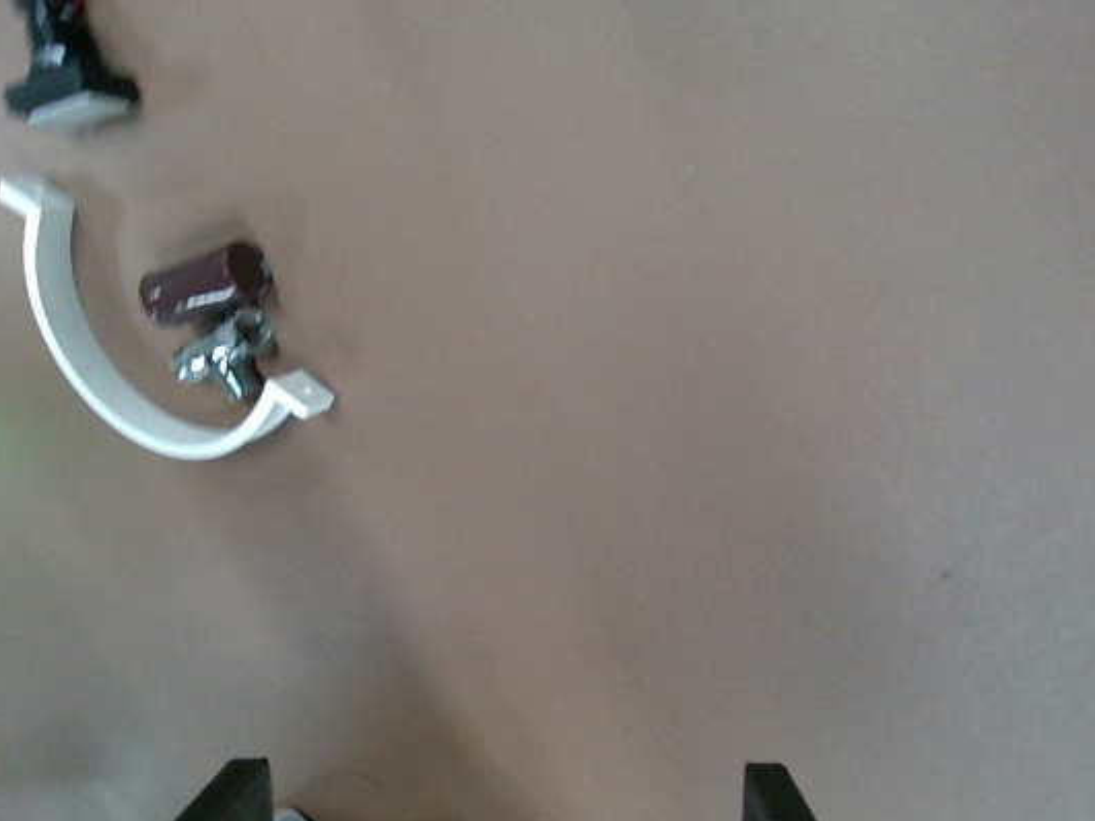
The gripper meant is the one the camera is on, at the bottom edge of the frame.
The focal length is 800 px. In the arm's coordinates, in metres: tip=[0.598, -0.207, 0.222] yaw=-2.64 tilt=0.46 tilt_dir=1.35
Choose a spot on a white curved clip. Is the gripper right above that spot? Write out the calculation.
White curved clip: at (100, 372)
Going straight down, the gripper lands at: (690, 438)
Gap right in the image ≈ -0.333 m
Gap up in the image ≈ 0.010 m
Image right, in the arm's axes = (cos(yaw), sin(yaw)) = (cos(-2.64), sin(-2.64)) = (-0.877, -0.481)
Image up, in the arm's axes = (-sin(yaw), cos(yaw)) = (0.481, -0.877)
Move = gap right × image right + gap up × image up = -0.333 × (-0.877, -0.481) + 0.010 × (0.481, -0.877) = (0.297, 0.151) m
Target = tip + move = (0.598, -0.207) + (0.297, 0.151) = (0.895, -0.056) m
Distance to move = √(0.297² + 0.151²) = 0.333 m
Lined up (within 0.02 m)? 0.333 ≥ 0.02, so no
